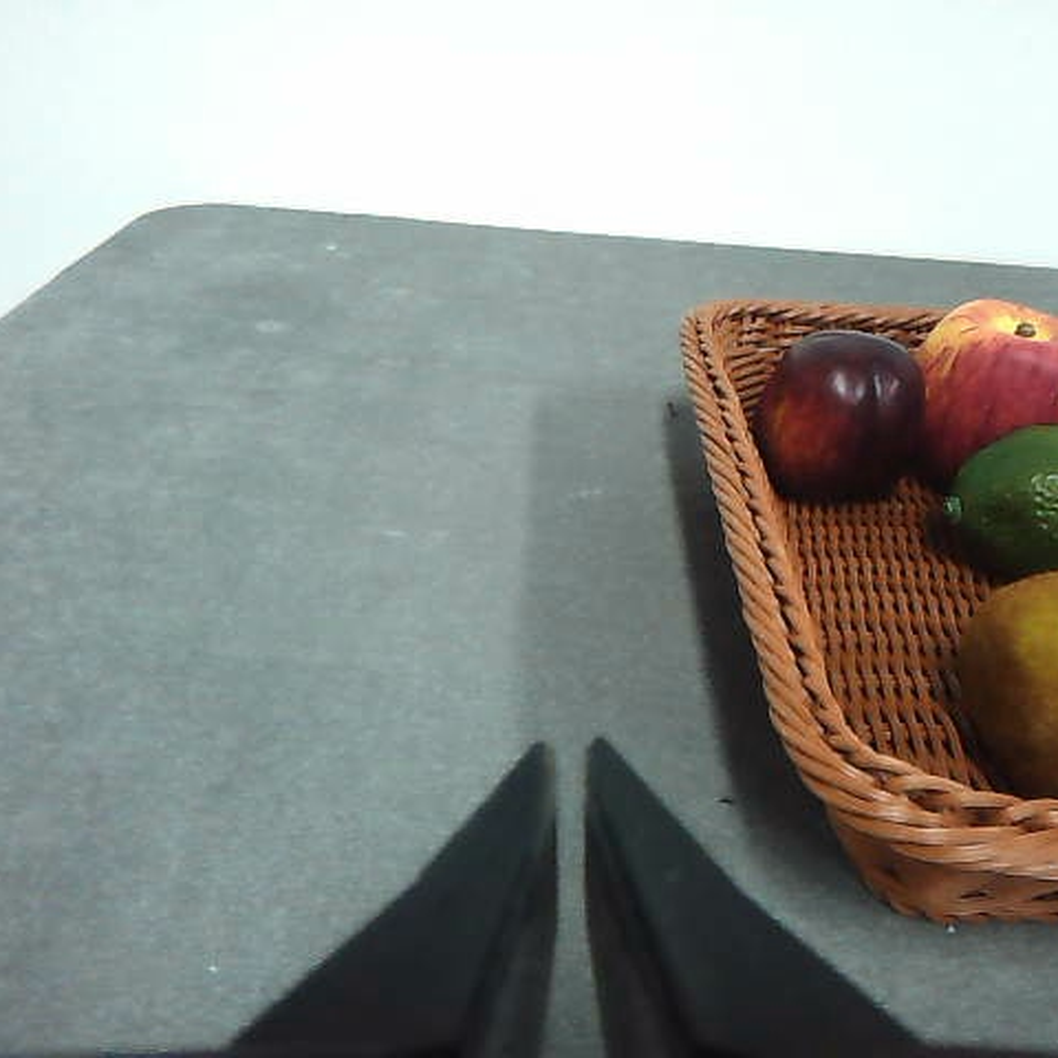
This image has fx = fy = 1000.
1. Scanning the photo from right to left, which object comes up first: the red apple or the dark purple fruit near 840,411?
the red apple
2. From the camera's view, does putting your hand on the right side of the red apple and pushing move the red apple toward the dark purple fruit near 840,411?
yes
